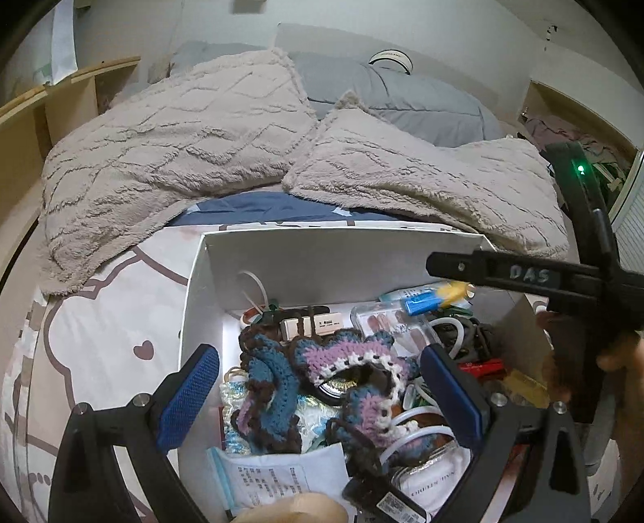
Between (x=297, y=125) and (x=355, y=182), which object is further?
(x=297, y=125)

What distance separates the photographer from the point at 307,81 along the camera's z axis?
1.864 ft

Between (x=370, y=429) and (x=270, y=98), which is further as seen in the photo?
(x=270, y=98)

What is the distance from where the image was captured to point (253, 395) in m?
0.136

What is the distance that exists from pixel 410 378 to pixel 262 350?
0.111 meters

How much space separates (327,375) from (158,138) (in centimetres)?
43.9

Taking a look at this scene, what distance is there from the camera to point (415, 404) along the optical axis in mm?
157

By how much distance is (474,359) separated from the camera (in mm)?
190

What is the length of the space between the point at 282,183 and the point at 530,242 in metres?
0.499

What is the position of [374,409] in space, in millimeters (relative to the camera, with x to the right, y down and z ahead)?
(33, 91, 135)

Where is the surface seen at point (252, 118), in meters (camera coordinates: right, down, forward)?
(-0.139, -0.292, 0.438)

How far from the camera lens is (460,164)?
0.515 metres

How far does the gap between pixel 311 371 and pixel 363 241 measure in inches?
4.94

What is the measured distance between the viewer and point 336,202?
16.37 inches

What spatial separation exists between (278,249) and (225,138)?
0.319 metres

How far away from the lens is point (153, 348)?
21.3 centimetres

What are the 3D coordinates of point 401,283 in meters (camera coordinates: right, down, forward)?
(0.095, 0.026, 0.289)

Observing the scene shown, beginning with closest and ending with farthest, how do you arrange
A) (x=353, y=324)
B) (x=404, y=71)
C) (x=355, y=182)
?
1. (x=353, y=324)
2. (x=355, y=182)
3. (x=404, y=71)

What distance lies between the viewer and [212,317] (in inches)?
8.23

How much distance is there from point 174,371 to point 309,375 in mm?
149

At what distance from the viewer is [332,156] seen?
1.456ft

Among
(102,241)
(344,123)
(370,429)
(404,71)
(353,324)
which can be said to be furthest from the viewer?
(404,71)

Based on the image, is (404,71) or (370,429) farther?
(404,71)
